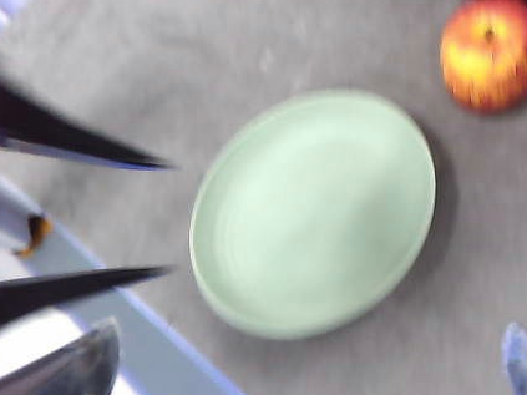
Q1. do i go right to grab the apple @ (490, 51)?
A1. yes

Q2. Distance between end-effector fingertips and the green plate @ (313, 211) (millimeters)?
A2. 316mm

Q3. How much approach distance remains between the fingertips and the apple @ (490, 51) (millimeters)?
A3. 272mm

